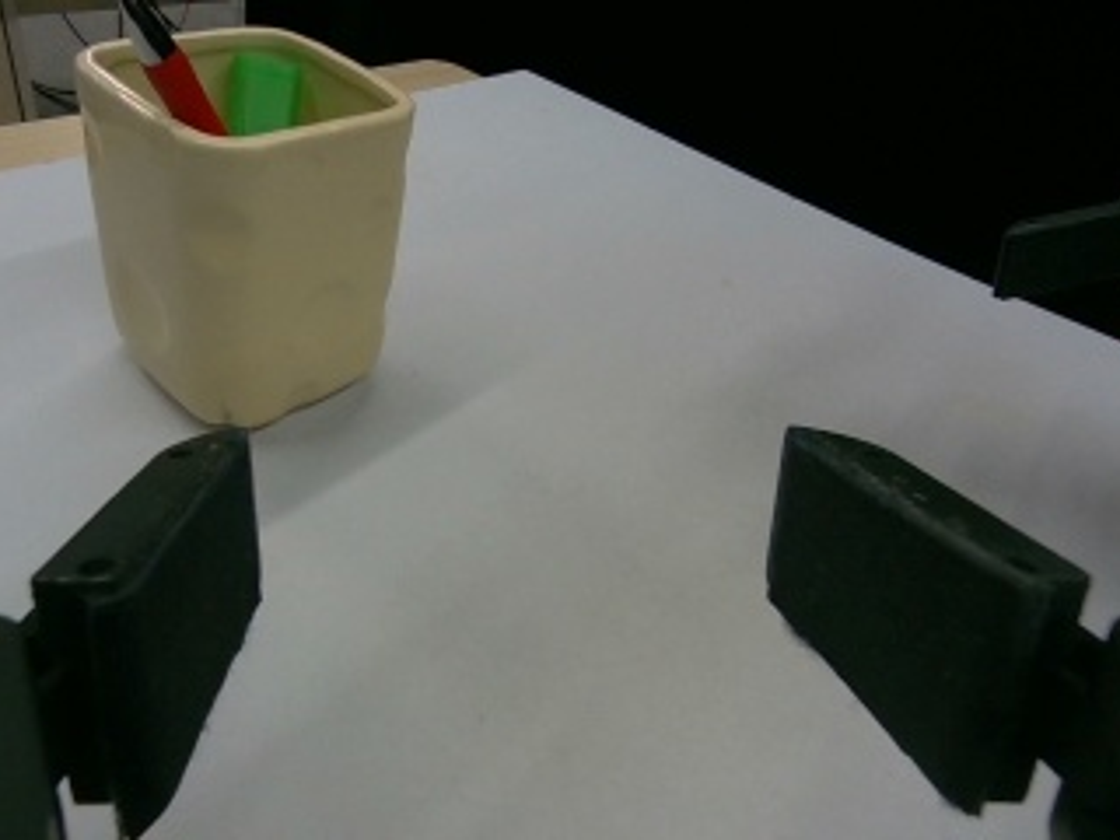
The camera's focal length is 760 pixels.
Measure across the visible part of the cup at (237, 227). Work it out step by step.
True span ≈ 10.1 cm
Opposite edges: (99, 244), (402, 207)
Apparent span = √((402 − 99)² + (244 − 207)²) = 305 px
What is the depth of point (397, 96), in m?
0.24
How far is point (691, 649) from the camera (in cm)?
24.0
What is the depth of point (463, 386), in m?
0.32
